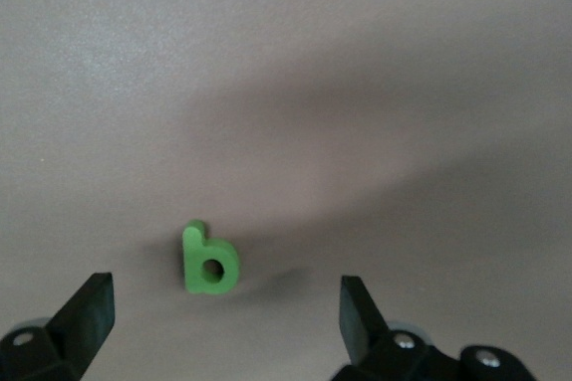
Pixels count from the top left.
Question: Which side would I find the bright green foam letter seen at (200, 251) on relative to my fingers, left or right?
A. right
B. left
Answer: B

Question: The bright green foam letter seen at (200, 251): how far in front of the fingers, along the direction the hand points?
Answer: 0.7 centimeters

